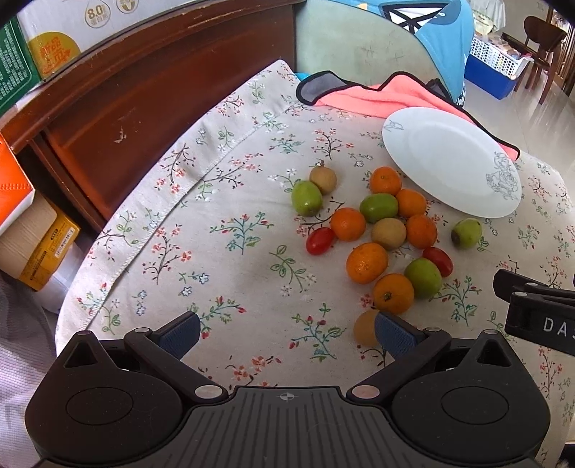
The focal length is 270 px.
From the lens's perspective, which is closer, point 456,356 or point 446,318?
point 456,356

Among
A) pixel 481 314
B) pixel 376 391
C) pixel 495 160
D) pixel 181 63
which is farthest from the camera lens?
pixel 495 160

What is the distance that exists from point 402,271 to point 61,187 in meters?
0.338

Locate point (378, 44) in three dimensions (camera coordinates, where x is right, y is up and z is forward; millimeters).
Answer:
(155, 351, 341)

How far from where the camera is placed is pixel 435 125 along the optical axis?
1.037ft

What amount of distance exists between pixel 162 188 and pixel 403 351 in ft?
0.852

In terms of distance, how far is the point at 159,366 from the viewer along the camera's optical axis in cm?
7.0

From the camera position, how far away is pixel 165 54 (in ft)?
0.673

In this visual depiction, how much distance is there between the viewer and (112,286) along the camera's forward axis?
8.73 inches

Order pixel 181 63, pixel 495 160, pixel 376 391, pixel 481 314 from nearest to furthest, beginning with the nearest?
1. pixel 376 391
2. pixel 481 314
3. pixel 181 63
4. pixel 495 160

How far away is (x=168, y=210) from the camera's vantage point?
0.842ft

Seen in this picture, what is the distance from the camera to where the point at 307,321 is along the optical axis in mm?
199

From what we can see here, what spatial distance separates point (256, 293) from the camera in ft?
0.695

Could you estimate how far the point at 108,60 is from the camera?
148 millimetres

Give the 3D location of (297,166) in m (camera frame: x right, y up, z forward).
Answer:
(0.010, 0.089, 0.282)

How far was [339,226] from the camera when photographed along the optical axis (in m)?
0.219

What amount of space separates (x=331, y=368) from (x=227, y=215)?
0.549 ft

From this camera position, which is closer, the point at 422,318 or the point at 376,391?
the point at 376,391

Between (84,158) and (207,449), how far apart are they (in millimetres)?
267

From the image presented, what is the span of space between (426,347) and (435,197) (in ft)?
0.686

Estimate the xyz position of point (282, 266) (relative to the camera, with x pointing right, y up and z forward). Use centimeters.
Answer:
(-0.5, -1.5, 22.3)

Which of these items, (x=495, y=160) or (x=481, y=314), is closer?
(x=481, y=314)

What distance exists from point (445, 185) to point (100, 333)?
383 millimetres
